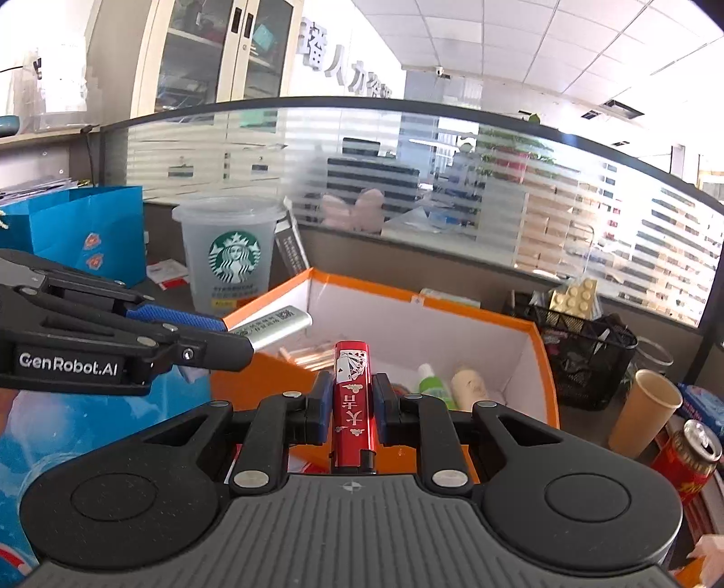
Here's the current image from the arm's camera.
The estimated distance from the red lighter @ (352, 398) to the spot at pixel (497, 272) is 40.8 centimeters.
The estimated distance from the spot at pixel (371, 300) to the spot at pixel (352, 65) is 317.6 centimeters.
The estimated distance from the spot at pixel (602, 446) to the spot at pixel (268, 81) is 160.3 centimeters.
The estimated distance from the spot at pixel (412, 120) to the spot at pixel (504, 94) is 494.4 centimeters.
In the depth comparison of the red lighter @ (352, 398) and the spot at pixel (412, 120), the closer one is the red lighter @ (352, 398).
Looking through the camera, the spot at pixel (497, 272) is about 46.6 centimeters away.
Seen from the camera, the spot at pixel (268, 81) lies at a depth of 122.0 centimeters.
